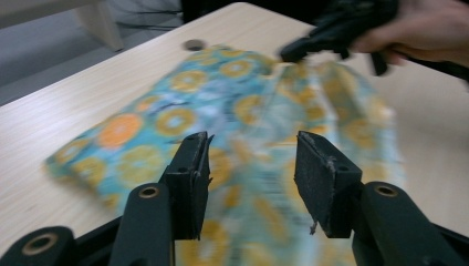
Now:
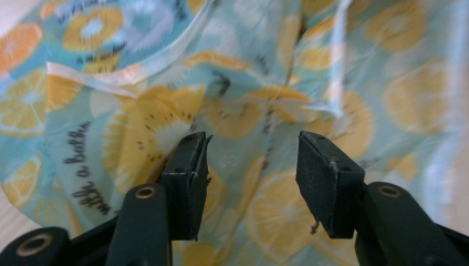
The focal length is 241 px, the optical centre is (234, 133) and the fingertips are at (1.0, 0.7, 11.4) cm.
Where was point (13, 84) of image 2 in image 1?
[126, 154]
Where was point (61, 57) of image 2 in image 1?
[154, 138]
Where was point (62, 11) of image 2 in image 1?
[151, 109]
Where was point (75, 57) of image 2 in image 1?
[163, 140]
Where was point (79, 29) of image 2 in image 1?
[164, 122]
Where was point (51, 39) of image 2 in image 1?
[146, 126]
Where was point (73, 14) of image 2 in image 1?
[159, 112]
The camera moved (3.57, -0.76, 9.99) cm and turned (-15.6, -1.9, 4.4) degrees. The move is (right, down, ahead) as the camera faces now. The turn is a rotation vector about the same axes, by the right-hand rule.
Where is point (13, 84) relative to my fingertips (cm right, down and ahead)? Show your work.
Same point in image 1: (126, 154)
Lens distortion: small
With the camera's turn undone = (126, 154) rotated by (15.6, 1.9, -4.4) degrees = (134, 96)
Disparity in x = 134 − 13 = 121 px
Pixels from centre = 134 − 234 = -100 px
Depth = (focal length × move right − pixels from centre × move ahead) ÷ disparity = (241 × 3.57 − (-100) × 9.99) ÷ 121 = (860.37 − (-999)) ÷ 121 = 1859.37 ÷ 121 = 15.4 cm
Right of the camera ≈ -14.3 cm
Down from the camera ≈ -3.1 cm
Offset = (right, down, depth) − fingertips = (-14.3, -3.1, 15.4) − (1.0, 0.7, 11.4) = (-15.3, -3.8, 4.0) cm
Would closing now pinch that exact spot? no
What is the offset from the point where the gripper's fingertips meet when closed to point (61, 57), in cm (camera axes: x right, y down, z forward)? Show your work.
Same point in image 1: (154, 138)
Lens distortion: small
With the camera's turn undone = (154, 138) rotated by (15.6, 1.9, -4.4) degrees = (159, 77)
Disparity in x = 159 − 61 = 98 px
Pixels from centre = 159 − 234 = -75 px
Depth = (focal length × move right − pixels from centre × move ahead) ÷ disparity = (241 × 3.57 − (-75) × 9.99) ÷ 98 = (860.37 − (-749.25)) ÷ 98 = 1609.62 ÷ 98 = 16.4 cm
Right of the camera = (x − centre x) × depth ÷ focal length = (61 − 234) × 16.4 ÷ 241 = -11.8 cm
Down from the camera = (y − centre y) × depth ÷ focal length = (57 − 133) × 16.4 ÷ 241 = -5.2 cm
Offset = (right, down, depth) − fingertips = (-11.8, -5.2, 16.4) − (1.0, 0.7, 11.4) = (-12.8, -5.9, 5.0) cm
Would closing now pinch that exact spot? no
